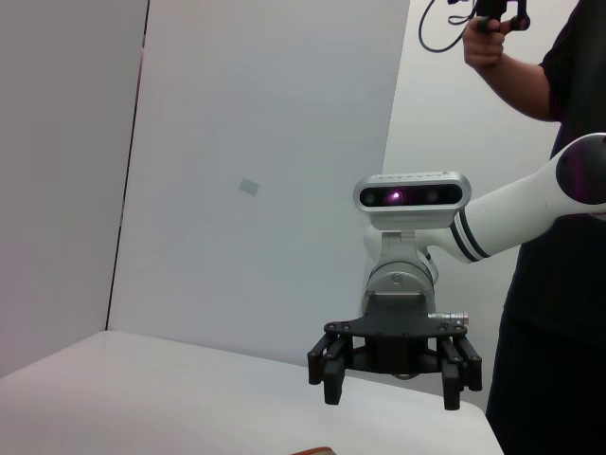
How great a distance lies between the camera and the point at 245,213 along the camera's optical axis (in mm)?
906

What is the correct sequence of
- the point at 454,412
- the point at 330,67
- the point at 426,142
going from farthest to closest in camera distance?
the point at 426,142 > the point at 330,67 > the point at 454,412

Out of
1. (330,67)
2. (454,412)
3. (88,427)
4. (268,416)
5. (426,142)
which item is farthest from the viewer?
(426,142)

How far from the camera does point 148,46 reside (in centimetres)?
91.2

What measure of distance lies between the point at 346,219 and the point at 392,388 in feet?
0.85

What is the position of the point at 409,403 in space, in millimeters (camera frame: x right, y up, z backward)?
(155, -238, -796)

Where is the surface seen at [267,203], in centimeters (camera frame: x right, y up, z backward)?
(-4.6, 4.2, -90.1)

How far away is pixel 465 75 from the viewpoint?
1.75 metres

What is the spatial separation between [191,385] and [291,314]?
0.21m

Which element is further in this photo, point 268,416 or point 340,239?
point 340,239

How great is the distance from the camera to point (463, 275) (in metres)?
1.94

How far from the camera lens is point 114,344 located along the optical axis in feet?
2.81

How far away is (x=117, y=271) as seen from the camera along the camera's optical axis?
93.1 cm

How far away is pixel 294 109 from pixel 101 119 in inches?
11.09

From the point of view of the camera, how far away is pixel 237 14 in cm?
89.4

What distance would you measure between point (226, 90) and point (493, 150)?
1.10 metres

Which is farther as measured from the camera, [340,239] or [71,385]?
[340,239]

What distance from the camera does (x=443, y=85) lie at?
1761mm

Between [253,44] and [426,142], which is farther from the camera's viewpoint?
[426,142]

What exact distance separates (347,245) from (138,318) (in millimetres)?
354

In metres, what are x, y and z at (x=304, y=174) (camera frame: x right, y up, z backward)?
(0.012, 0.086, -0.894)

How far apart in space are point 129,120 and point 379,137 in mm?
388

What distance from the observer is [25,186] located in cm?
66.7
